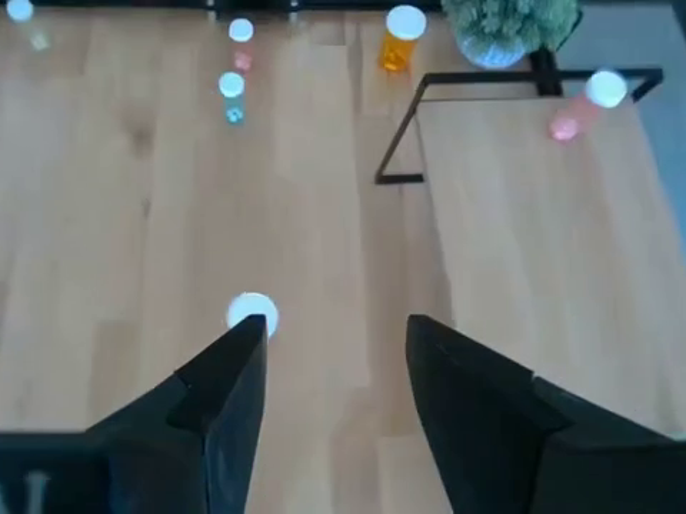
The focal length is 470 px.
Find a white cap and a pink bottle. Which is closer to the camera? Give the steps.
White cap: at (408, 22), depth ≈ 53.2 cm
Pink bottle: at (603, 93), depth ≈ 33.8 cm
Compare the depths: 33.8 < 53.2
Answer: pink bottle
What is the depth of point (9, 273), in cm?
48.7
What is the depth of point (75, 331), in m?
0.471
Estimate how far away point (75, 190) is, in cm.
52.0
